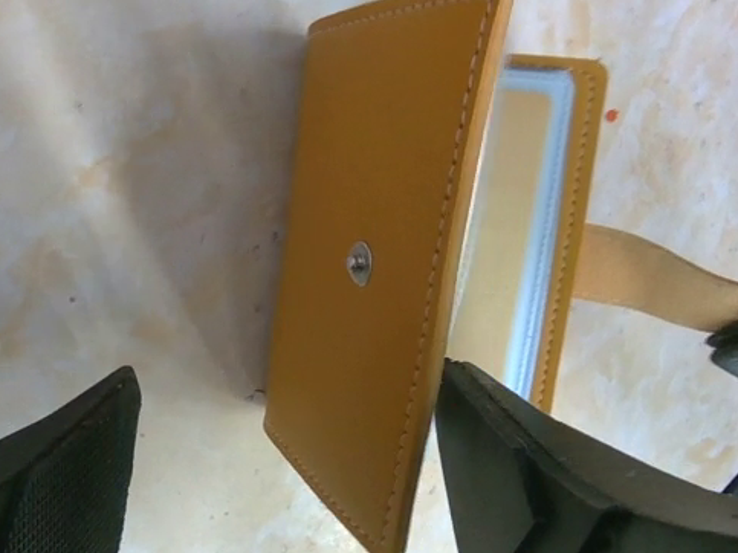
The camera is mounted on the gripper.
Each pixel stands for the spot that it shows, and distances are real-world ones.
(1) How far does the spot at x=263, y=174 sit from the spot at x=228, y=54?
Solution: About 0.031 m.
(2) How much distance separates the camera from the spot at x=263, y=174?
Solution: Depth: 0.174 m.
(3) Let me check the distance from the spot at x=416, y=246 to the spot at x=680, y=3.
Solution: I'd say 0.213 m.
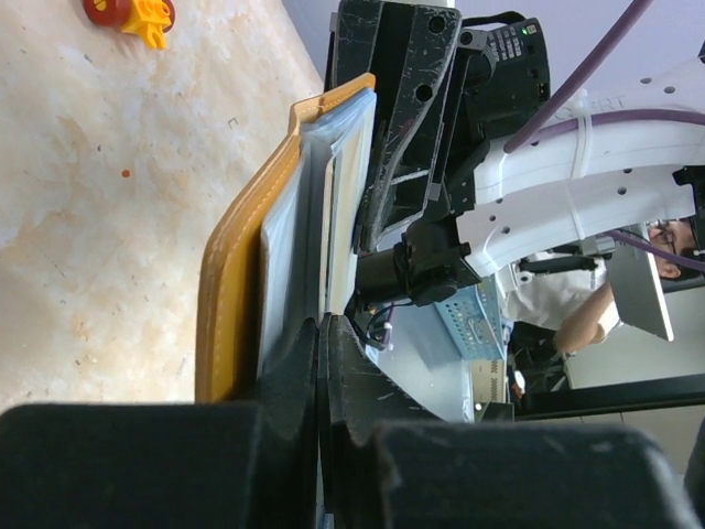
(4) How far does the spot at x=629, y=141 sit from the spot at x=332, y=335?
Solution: About 0.329 m.
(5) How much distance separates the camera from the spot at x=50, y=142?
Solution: Depth: 0.249 m.
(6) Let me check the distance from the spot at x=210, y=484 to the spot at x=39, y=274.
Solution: I'd say 0.246 m.
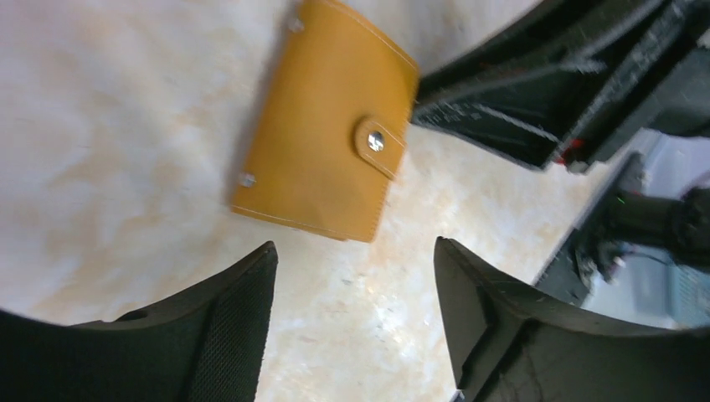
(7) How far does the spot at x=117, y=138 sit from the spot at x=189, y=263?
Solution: About 0.059 m.
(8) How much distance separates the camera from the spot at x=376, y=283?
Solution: Depth: 0.232 m.
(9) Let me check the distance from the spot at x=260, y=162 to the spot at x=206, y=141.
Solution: I'd say 0.024 m.
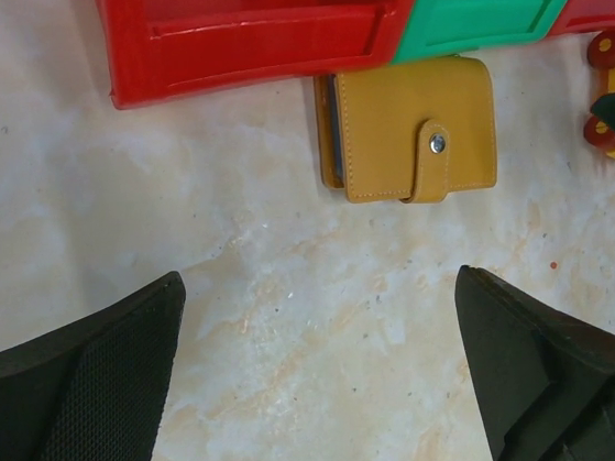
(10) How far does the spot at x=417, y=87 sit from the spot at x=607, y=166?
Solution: About 0.216 m.
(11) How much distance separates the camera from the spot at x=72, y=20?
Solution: Depth: 0.176 m.
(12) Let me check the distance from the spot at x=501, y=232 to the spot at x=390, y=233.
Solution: I'd say 0.088 m.
